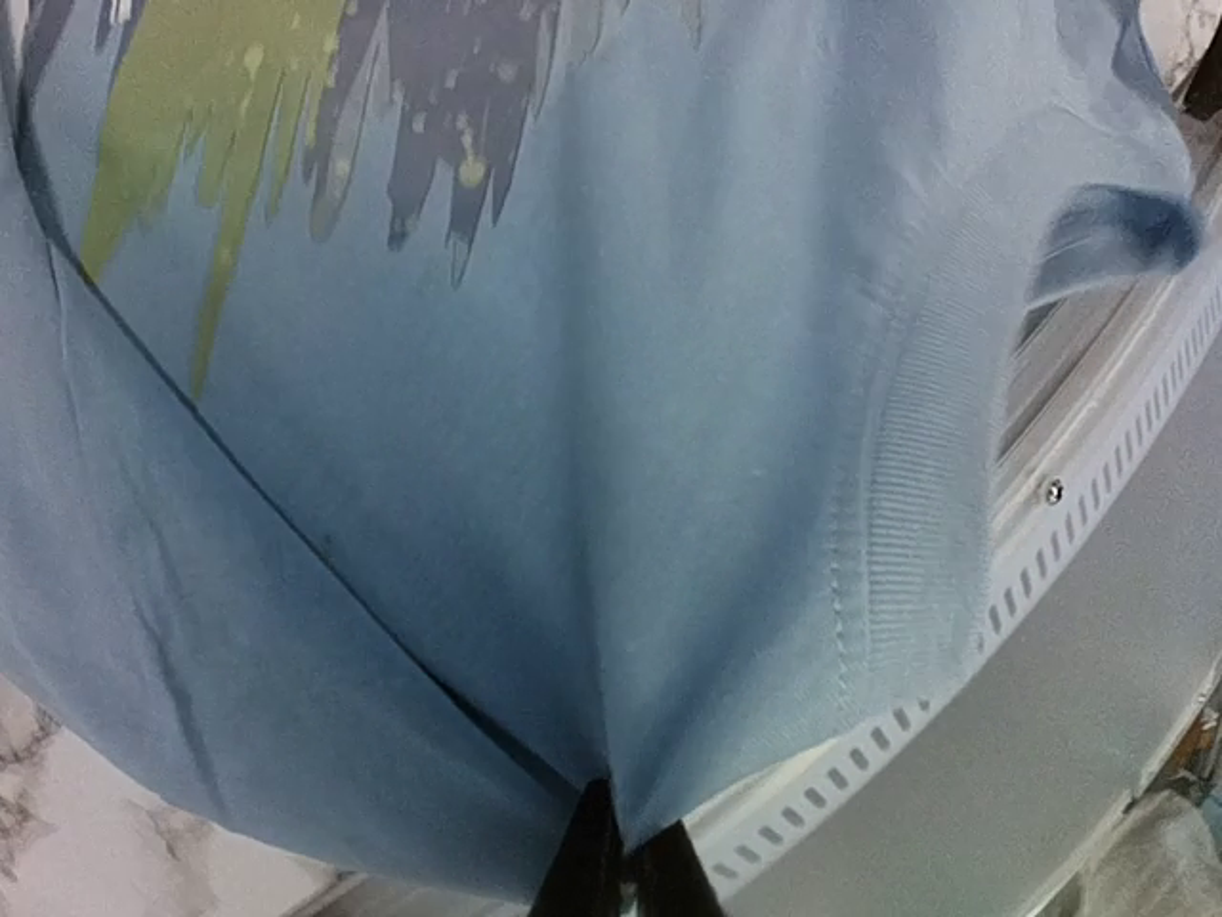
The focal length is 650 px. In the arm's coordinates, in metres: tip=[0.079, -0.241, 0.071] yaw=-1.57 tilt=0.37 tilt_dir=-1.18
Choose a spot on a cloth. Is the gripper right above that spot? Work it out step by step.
Cloth: at (503, 381)
Spot straight below the gripper: (548, 645)
Offset right in the image ≈ -0.004 m
Offset up in the image ≈ 0.058 m
Image right, in the arm's axes = (cos(yaw), sin(yaw)) = (cos(-1.57), sin(-1.57)) = (0.001, -1.000)
Image up, in the arm's axes = (-sin(yaw), cos(yaw)) = (1.000, 0.001)
Move = offset right × image right + offset up × image up = -0.004 × (0.001, -1.000) + 0.058 × (1.000, 0.001) = (0.058, 0.004) m
New position = tip + move = (0.079, -0.241) + (0.058, 0.004) = (0.137, -0.237) m
Distance to move = √(0.058² + 0.004²) = 0.058 m
Lined up (within 0.02 m)? 0.058 ≥ 0.02, so no
